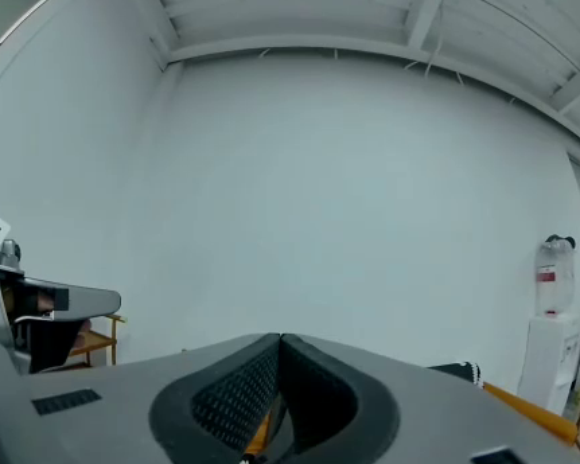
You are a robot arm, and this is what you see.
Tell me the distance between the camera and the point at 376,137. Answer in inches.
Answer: 46.3
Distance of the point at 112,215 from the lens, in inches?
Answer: 41.3
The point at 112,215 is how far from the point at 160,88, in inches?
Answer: 44.6
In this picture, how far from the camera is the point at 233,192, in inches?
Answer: 44.3
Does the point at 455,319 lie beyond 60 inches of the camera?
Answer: nope
